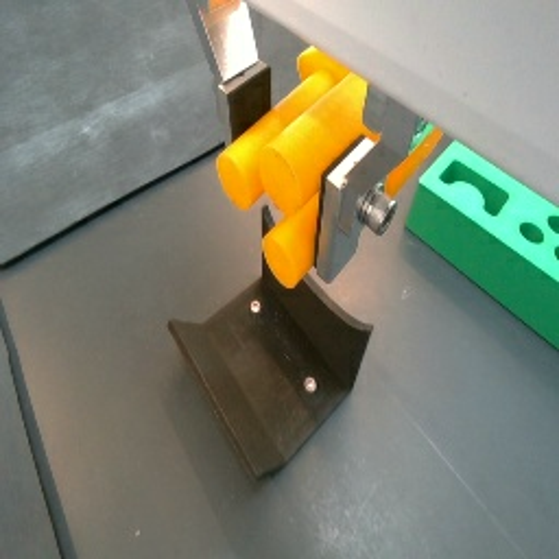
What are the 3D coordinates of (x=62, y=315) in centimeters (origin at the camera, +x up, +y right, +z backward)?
(-2.6, -20.2, -32.3)

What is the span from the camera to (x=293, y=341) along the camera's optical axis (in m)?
0.306

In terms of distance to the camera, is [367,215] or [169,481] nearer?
[367,215]

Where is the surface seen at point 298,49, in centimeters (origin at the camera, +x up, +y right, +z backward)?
(25.4, 3.7, -49.9)

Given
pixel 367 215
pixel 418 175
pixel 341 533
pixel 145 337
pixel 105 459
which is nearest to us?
pixel 367 215

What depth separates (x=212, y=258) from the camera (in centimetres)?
35.9

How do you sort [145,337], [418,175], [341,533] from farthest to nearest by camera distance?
[418,175] > [145,337] > [341,533]

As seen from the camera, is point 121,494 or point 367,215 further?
point 121,494

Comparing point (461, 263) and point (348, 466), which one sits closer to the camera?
point (348, 466)

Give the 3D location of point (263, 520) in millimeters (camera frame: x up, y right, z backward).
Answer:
(-130, -7, -244)

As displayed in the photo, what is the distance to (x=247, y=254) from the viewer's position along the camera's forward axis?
0.364 metres

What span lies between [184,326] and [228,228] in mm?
121

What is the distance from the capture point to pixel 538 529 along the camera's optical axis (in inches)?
9.58

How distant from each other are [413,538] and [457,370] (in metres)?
0.119

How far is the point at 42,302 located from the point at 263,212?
0.228m

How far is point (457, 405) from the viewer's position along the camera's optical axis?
0.287 m

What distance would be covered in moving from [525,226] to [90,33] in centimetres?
48.3

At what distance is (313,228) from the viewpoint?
13.4 cm

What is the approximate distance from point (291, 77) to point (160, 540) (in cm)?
45.2

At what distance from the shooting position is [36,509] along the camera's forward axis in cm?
23.1

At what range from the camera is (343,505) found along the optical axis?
0.817ft

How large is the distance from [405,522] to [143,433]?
0.674ft

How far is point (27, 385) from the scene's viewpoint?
0.289 m
